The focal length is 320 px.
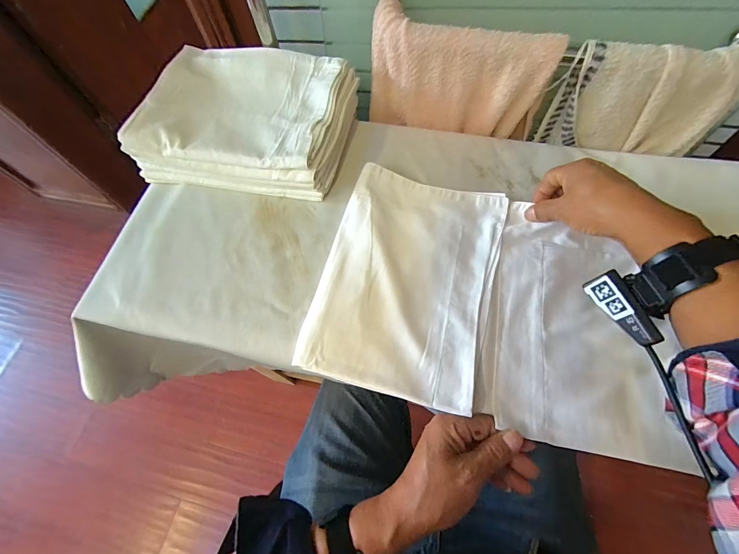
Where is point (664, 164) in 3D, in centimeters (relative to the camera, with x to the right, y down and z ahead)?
(41.8, -16.0, 45.9)

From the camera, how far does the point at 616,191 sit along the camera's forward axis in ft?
0.979

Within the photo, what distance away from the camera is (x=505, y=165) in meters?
0.475

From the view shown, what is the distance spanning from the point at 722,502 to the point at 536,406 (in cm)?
13.2

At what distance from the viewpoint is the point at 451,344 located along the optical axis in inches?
13.81

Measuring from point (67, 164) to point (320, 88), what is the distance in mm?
1491

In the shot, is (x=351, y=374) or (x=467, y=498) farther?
(x=351, y=374)

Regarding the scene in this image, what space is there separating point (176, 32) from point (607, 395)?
2.091 m

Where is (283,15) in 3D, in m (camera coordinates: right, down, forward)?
(-0.141, -0.429, 0.531)

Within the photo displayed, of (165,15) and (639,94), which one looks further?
(165,15)

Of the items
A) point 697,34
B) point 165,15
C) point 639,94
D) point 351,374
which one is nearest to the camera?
point 351,374

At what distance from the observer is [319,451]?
19.30 inches

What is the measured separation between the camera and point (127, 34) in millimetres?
1249

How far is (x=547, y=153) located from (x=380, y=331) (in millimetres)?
373

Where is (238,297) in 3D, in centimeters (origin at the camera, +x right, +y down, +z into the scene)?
(-16.0, 2.5, 39.5)

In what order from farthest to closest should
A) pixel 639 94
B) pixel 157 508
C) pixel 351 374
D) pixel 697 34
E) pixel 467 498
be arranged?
pixel 157 508 > pixel 697 34 > pixel 639 94 > pixel 351 374 > pixel 467 498

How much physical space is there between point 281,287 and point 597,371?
1.187 feet

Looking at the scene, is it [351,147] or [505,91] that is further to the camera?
[351,147]

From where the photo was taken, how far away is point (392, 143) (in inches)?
19.68

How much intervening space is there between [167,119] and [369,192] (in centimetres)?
30.0

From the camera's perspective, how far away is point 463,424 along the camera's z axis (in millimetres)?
308

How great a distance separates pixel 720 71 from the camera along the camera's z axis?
1.171 ft

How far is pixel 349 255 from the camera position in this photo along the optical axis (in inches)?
15.46
